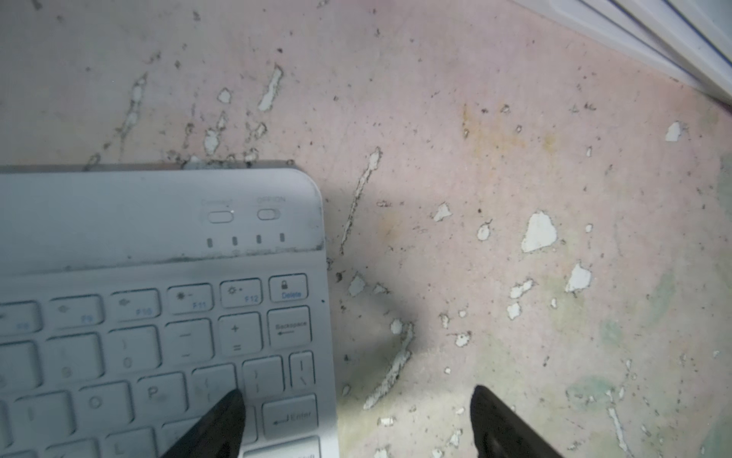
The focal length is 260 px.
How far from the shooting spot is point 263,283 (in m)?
0.096

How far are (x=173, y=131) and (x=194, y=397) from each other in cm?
8.8

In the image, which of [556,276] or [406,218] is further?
[556,276]

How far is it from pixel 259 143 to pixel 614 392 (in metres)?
0.218

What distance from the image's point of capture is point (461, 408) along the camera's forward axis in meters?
0.121

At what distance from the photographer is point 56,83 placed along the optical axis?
7.9 cm

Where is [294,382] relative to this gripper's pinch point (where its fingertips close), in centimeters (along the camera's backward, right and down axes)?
(-0.6, -2.6, 0.3)

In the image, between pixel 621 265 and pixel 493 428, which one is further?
pixel 621 265

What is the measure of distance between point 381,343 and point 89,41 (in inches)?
5.50

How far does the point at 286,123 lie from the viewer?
95mm

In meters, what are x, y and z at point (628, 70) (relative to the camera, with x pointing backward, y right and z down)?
(-0.127, 0.133, -0.078)

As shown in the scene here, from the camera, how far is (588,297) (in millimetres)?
134

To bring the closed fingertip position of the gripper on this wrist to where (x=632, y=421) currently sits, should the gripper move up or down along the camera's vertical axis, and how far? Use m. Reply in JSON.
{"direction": "down", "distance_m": 0.049}

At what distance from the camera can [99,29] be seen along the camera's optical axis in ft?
0.262

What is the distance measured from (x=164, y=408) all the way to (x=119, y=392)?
0.015m

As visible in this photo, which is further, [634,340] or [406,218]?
[634,340]

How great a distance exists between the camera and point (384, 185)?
105 mm

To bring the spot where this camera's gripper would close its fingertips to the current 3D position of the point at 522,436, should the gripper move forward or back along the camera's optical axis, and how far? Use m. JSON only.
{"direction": "back", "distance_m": 0.027}

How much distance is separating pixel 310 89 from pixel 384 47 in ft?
0.109

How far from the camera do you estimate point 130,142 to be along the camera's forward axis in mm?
85

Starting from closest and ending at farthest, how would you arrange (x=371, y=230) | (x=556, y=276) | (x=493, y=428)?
(x=493, y=428), (x=371, y=230), (x=556, y=276)

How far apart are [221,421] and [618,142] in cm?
20.4

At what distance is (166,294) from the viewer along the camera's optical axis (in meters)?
0.089

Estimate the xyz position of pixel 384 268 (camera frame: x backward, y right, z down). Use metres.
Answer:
(-0.108, 0.010, 0.012)

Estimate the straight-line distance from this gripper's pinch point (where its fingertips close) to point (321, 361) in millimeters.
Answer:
18

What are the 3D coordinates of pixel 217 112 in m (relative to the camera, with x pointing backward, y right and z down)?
(-0.089, -0.050, -0.041)

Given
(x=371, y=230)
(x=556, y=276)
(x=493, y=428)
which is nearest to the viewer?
(x=493, y=428)
